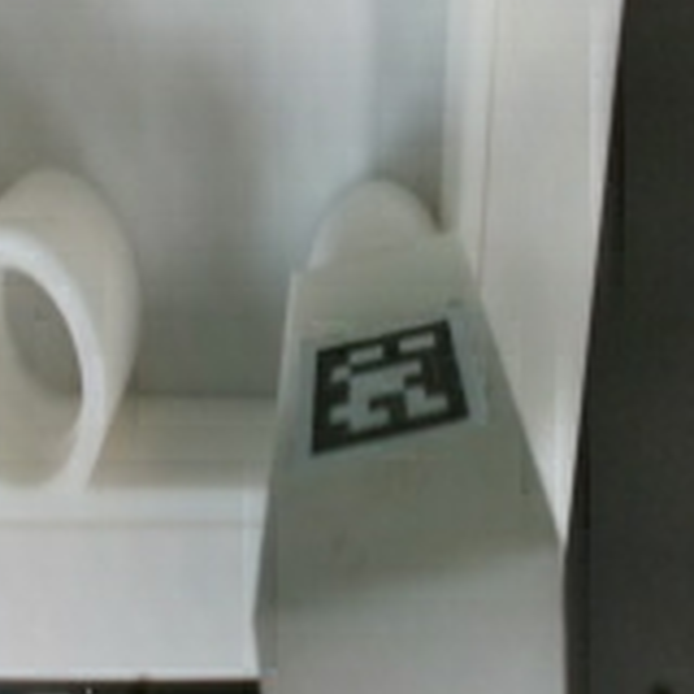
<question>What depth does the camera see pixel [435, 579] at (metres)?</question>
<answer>0.066 metres</answer>
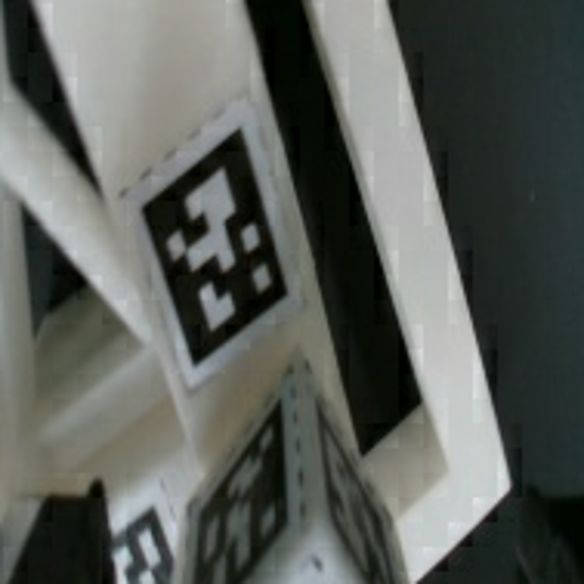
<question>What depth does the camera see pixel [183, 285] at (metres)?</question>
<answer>0.084 metres</answer>
